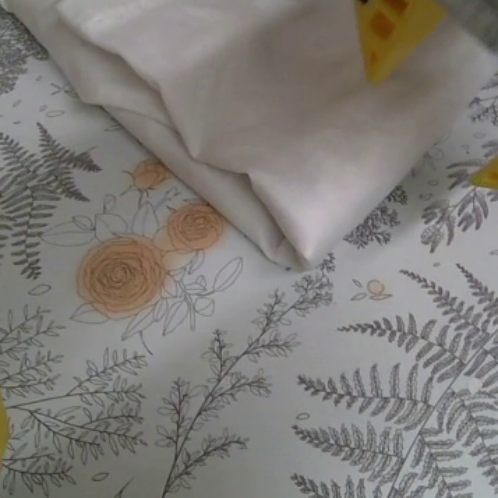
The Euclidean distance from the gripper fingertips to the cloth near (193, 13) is 24 cm.
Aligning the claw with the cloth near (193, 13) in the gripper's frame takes 4 cm left and 4 cm up.
